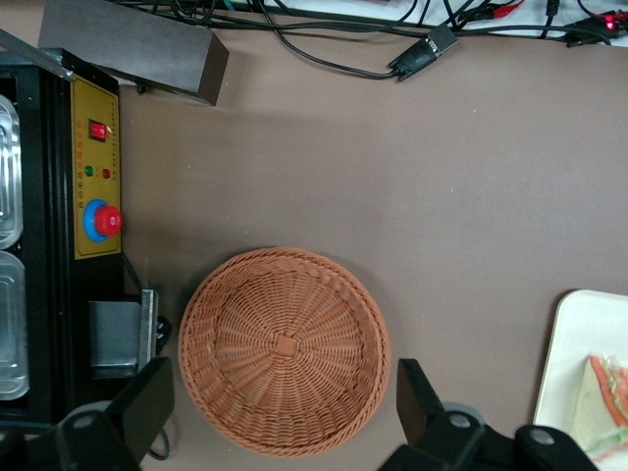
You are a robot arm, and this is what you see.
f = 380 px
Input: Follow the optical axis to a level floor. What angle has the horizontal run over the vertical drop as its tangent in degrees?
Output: 7 deg
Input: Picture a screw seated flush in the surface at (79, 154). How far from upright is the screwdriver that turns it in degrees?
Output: 90 deg
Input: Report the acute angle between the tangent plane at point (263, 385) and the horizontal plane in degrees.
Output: 3 deg
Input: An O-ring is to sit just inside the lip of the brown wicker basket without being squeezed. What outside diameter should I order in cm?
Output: 27.3 cm
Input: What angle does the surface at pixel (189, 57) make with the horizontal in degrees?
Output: 1 deg
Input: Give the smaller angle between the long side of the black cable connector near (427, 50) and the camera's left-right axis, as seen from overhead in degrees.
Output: 35 deg
